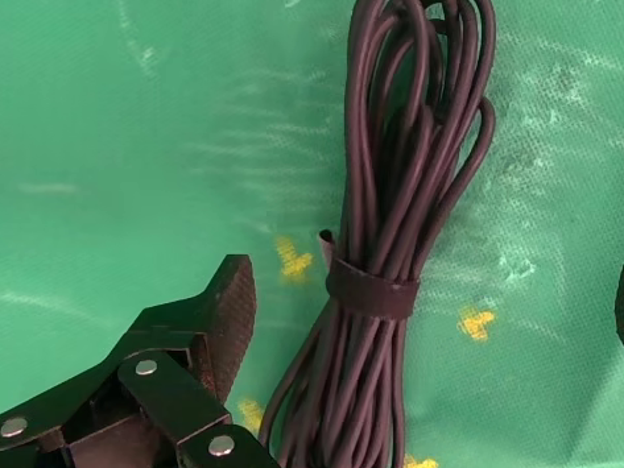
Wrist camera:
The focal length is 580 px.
- i need the depth for pixel (112,103)
Report lengths in cm. Roughly is fine.
- 19 cm.
- What distance is pixel (62,259) from the camera at, in cm? Roughly is fine.
- 21 cm.
- What's the 3D distance pixel (112,103) to pixel (612,123), in cm? Roughly is fine.
- 16 cm.
- Of the two, pixel (329,177) and pixel (217,357), which one is farther back?
- Pixel (329,177).
